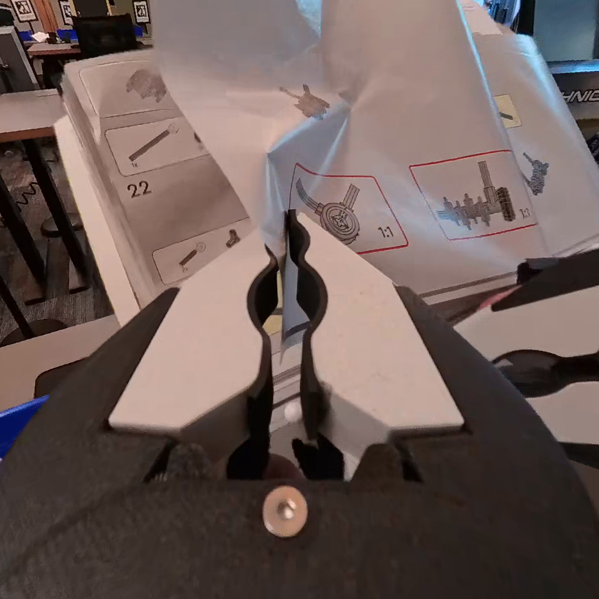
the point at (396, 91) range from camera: 193 millimeters
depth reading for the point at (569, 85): 441 millimeters
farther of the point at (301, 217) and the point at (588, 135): the point at (588, 135)
